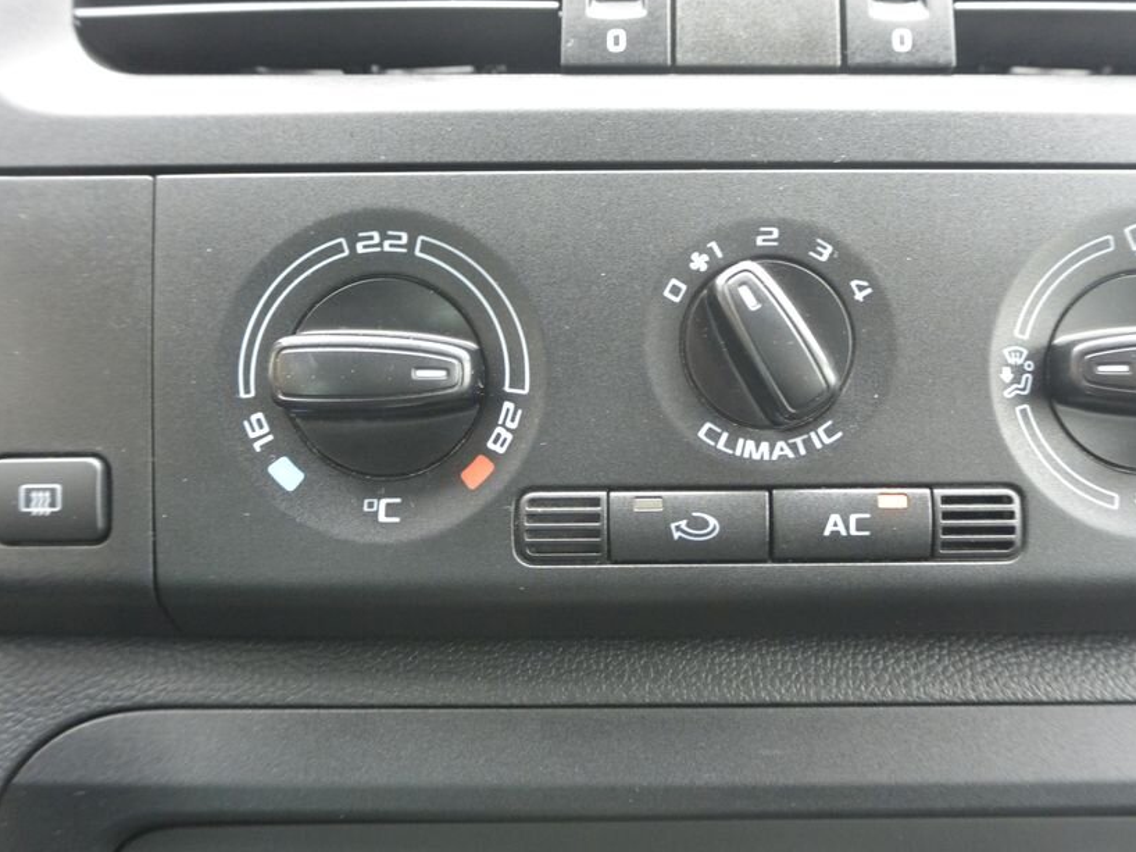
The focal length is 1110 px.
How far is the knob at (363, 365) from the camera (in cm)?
18.4
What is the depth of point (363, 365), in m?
0.177
